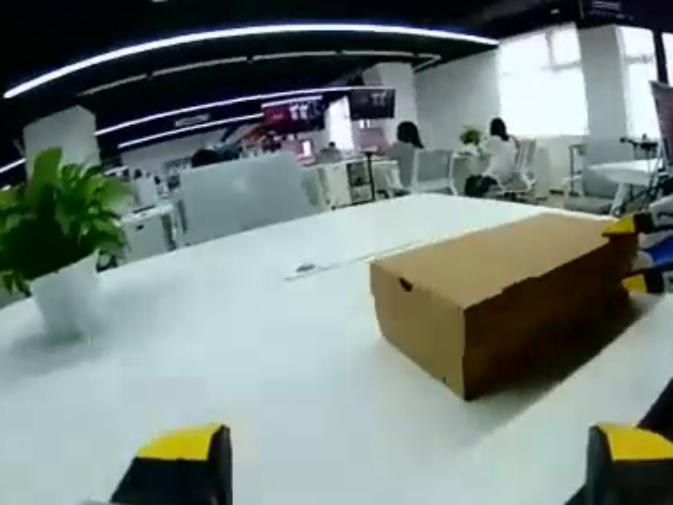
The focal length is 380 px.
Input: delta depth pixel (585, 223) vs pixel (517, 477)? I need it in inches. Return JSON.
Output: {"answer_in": 7.9}
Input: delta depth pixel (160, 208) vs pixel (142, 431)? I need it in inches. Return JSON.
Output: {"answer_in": 107.5}
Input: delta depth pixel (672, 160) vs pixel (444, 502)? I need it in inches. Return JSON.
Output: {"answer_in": 16.4}
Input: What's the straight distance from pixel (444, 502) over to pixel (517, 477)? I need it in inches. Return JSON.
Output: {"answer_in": 2.1}
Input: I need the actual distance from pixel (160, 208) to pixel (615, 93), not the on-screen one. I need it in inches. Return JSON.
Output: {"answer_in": 209.7}
